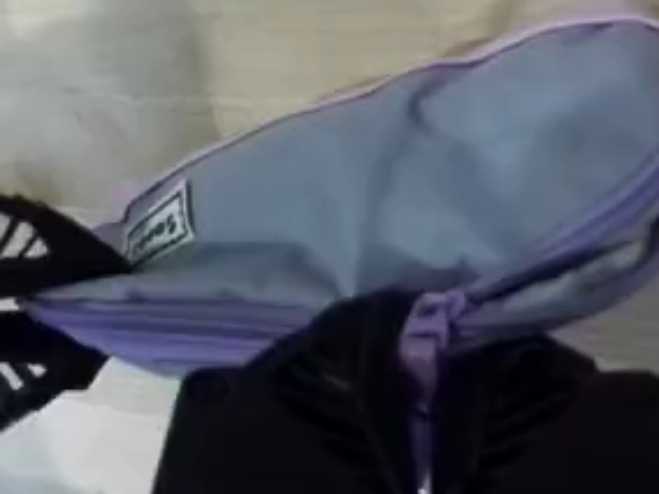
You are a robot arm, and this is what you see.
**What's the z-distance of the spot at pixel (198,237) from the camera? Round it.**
The estimated depth of the spot at pixel (198,237) from the camera is 25 centimeters.

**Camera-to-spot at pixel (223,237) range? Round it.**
The distance from the camera to the spot at pixel (223,237) comes out to 24 centimeters.

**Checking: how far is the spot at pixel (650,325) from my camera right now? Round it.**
From the lens, the spot at pixel (650,325) is about 27 centimeters away.

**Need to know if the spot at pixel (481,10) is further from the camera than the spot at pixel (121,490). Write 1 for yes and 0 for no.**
0

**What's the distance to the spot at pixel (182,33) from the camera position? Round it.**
The camera is separated from the spot at pixel (182,33) by 31 centimeters.

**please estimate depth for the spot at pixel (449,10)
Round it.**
The spot at pixel (449,10) sits 27 centimeters from the camera.

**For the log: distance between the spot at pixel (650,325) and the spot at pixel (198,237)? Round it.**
The distance separating the spot at pixel (650,325) and the spot at pixel (198,237) is roughly 15 centimeters.

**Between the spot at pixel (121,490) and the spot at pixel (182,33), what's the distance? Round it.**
Going straight from the spot at pixel (121,490) to the spot at pixel (182,33) covers 21 centimeters.

